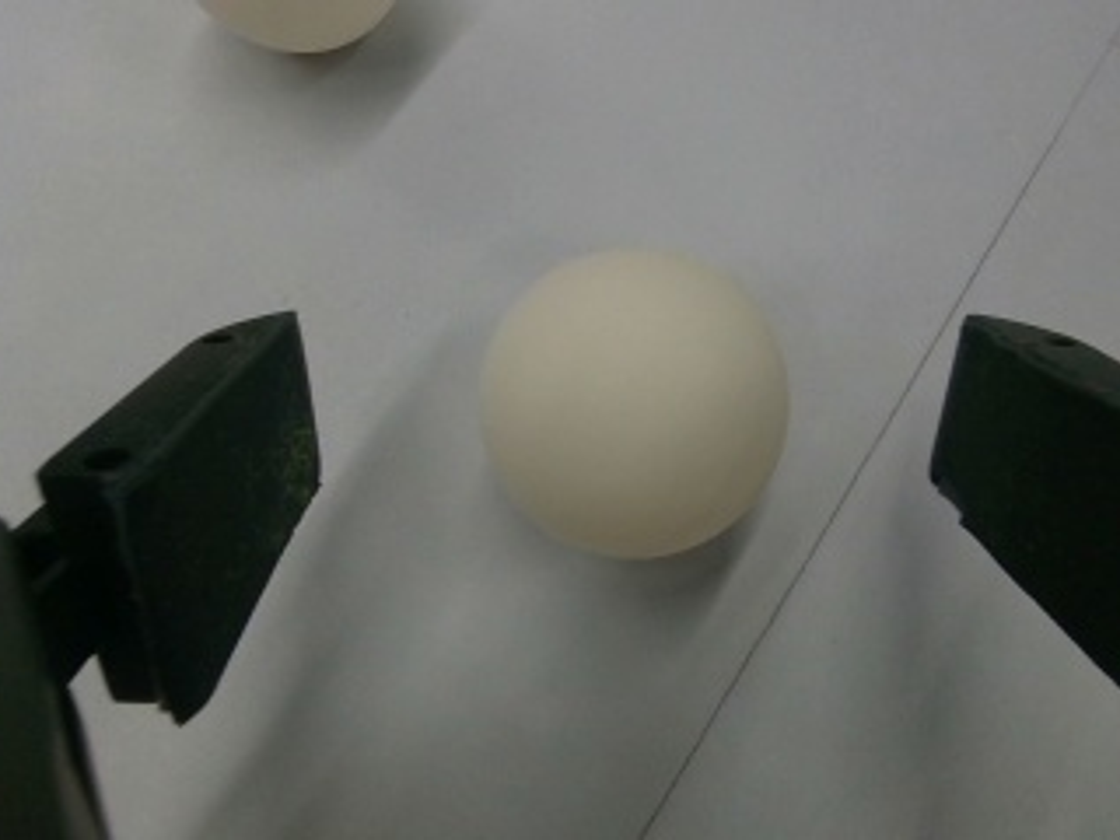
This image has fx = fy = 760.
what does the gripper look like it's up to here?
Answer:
It looks lined up to pick up the off-white ball between its open jaws.
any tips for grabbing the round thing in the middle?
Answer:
Center the jaws on its widest part and close slowly and evenly so it doesn't roll away.
Determine whether the white ball near (635, 404) is wider than 6.6 centimeters.
Answer:
Nope
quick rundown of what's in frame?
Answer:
Two dark gripper jaws, an off-white ball in the middle, part of a similar round object at the top edge, and a pale surface with a thin dark line across it.
